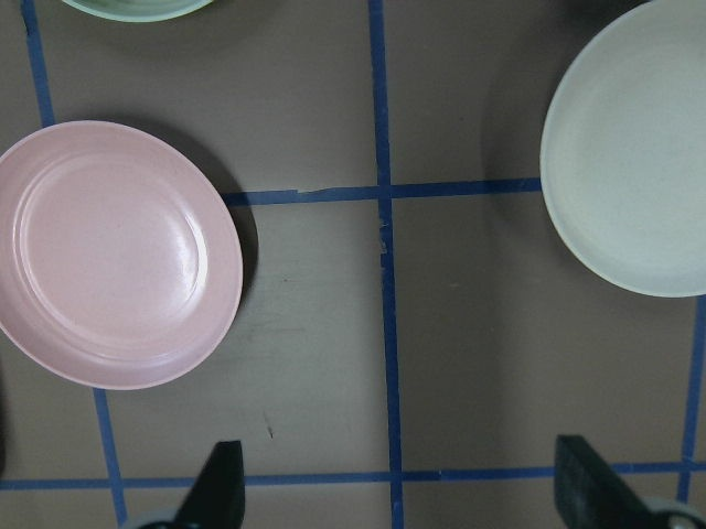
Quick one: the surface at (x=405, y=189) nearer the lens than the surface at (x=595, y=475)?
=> No
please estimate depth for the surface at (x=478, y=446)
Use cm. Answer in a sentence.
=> It's about 43.0 cm away.
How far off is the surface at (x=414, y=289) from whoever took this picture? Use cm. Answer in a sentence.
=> The surface at (x=414, y=289) sits about 39.9 cm away.
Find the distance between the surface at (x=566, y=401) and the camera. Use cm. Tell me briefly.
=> 41.8 cm or so.
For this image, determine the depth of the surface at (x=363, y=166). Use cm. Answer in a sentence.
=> The camera is 37.8 cm from the surface at (x=363, y=166).
